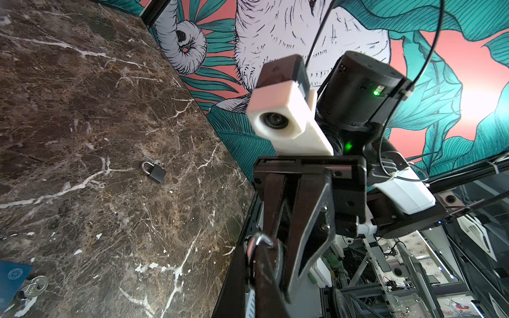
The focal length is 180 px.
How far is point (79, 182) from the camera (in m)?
0.279
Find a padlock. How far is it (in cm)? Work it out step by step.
Location: (158, 172)
Edges: (142, 164), (163, 177)
Span in the image = √((163 − 142)² + (177 − 164)²) = 25 px
Real span ≈ 5.0 cm
Distance from the camera = focal length × real span ÷ span in the image = 180 × 5.0 ÷ 25 = 36.0 cm
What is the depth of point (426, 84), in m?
0.534
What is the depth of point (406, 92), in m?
0.176
